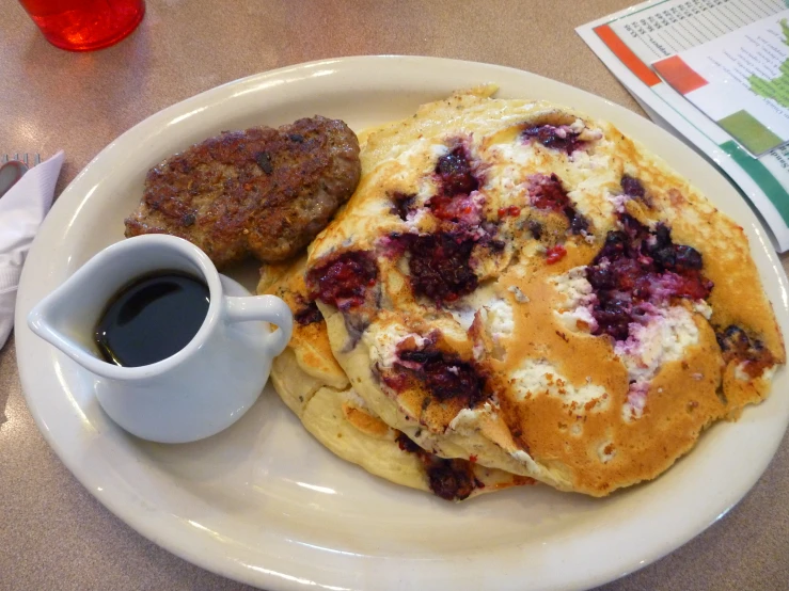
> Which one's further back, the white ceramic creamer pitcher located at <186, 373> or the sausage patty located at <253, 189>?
Depth comparison of the white ceramic creamer pitcher located at <186, 373> and the sausage patty located at <253, 189>: the farther is the sausage patty.
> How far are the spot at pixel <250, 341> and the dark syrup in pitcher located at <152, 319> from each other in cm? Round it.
Measured point to point, the spot at pixel <250, 341> and the dark syrup in pitcher located at <152, 319> are 4 centimetres apart.
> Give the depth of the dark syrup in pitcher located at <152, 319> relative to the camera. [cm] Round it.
The photo places the dark syrup in pitcher located at <152, 319> at a depth of 26 centimetres.
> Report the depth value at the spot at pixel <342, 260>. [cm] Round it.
Looking through the camera, the spot at pixel <342, 260> is about 28 centimetres away.
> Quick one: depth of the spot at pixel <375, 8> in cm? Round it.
The spot at pixel <375, 8> is at a depth of 43 centimetres.
